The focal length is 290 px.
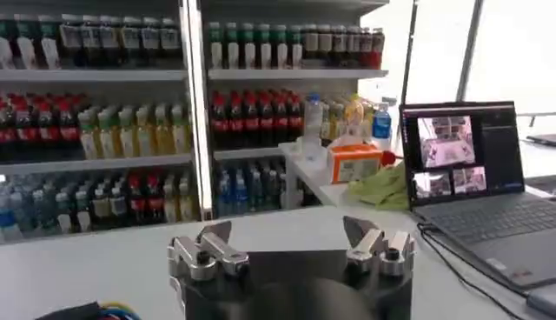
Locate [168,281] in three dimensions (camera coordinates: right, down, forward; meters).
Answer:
(-0.175, 0.179, 0.441)

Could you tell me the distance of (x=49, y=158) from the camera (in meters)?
1.16

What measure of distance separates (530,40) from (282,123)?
243.1 cm

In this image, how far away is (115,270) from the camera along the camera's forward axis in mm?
460

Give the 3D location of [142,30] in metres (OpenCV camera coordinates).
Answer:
(-0.561, -0.539, 1.146)

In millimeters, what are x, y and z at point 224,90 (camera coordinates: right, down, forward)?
(-304, -402, 1537)

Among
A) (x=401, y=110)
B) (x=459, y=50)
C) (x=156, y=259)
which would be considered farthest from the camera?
(x=459, y=50)

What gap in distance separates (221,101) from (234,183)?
400 mm

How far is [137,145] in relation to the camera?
1244 millimetres

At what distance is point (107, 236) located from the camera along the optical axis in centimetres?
55.1

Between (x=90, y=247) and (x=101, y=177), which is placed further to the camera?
(x=101, y=177)

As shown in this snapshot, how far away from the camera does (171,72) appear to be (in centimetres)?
118.9

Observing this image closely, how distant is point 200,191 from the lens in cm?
125.2

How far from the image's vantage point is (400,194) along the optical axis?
0.68m

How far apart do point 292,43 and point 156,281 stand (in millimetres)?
1167

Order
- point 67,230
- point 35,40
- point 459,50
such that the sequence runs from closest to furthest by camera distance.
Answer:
1. point 35,40
2. point 67,230
3. point 459,50

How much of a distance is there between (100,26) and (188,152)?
1.946 ft

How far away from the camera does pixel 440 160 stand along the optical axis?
68.4 cm

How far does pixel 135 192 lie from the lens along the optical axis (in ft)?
4.19

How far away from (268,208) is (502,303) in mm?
1130

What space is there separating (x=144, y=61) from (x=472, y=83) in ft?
7.97

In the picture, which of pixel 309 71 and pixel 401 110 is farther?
pixel 309 71

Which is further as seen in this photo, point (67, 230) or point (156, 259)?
point (67, 230)
